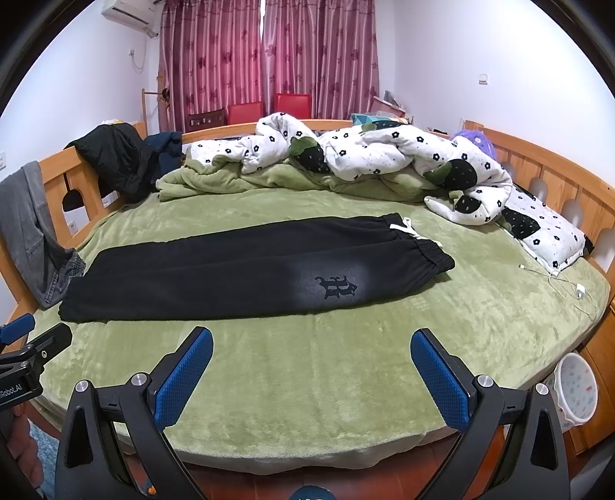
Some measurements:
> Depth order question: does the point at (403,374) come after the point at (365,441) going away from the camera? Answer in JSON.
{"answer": true}
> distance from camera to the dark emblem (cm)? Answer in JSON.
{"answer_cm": 42.9}
